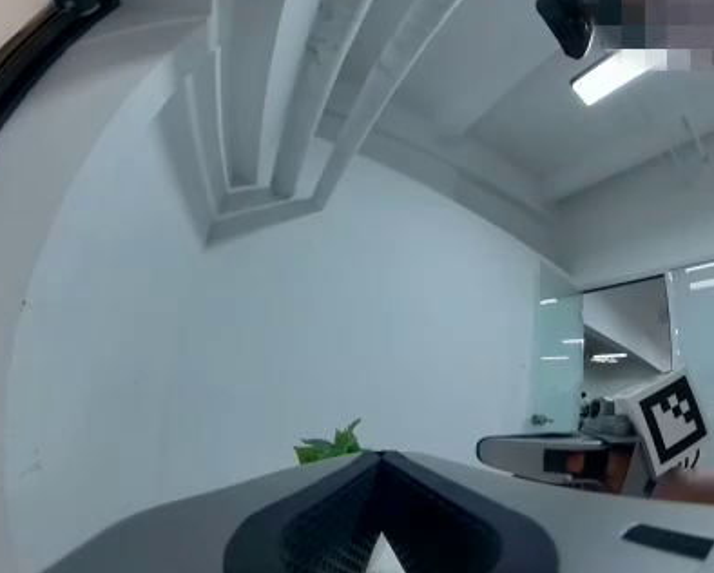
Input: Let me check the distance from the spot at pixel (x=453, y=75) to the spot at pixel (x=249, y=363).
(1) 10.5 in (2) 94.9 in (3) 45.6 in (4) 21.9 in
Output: (2)
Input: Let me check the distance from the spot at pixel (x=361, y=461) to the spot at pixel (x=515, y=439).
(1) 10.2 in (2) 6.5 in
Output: (2)
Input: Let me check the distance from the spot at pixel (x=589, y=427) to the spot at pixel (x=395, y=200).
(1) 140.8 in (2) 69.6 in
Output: (2)
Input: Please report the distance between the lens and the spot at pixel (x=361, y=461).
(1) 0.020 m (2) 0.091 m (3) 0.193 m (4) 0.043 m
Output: (2)
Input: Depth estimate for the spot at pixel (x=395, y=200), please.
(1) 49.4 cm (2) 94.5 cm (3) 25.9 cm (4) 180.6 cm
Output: (4)
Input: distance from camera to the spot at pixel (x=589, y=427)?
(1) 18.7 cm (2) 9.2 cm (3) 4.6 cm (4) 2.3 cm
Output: (1)
